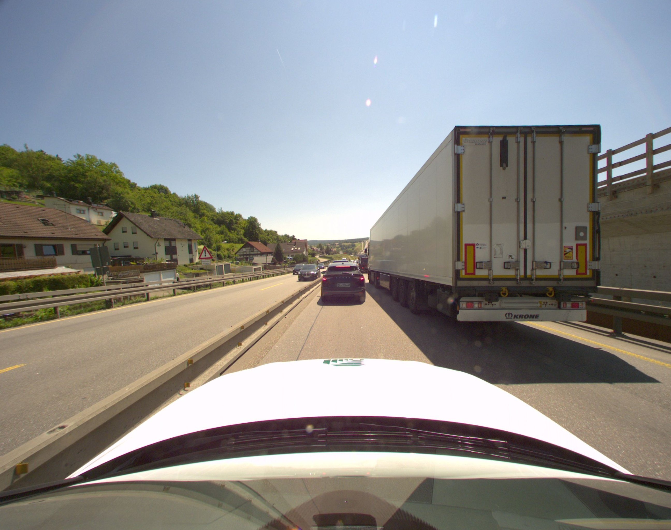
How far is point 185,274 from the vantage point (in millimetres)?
46310

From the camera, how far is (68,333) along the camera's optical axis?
20.4 ft

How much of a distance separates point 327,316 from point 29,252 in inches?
1375

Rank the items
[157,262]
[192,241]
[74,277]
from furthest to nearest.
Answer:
[192,241], [157,262], [74,277]

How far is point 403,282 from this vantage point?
28.2 ft

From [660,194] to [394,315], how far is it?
8.46 metres

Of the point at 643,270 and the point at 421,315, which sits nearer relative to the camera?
the point at 421,315

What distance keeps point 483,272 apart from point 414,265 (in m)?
2.94

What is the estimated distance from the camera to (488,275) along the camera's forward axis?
422 centimetres

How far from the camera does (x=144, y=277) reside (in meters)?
36.0

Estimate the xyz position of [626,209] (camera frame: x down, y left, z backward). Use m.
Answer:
(-1.74, -9.35, -8.19)

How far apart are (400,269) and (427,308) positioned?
2303 mm

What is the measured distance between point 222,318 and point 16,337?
4.46m

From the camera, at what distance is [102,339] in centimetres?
564

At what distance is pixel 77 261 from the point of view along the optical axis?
94.3 feet

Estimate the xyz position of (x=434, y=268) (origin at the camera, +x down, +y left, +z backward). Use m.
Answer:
(0.11, -2.09, -5.54)

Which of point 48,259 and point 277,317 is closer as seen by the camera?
point 277,317

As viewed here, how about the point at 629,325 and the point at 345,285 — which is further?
the point at 345,285

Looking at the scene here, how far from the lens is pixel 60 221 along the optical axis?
2948 cm

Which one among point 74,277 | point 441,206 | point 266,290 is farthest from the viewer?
point 74,277

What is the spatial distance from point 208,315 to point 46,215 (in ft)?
120

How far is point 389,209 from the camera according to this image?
35.5 feet

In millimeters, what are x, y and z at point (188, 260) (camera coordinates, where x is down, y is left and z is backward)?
(-663, 33482, -55343)
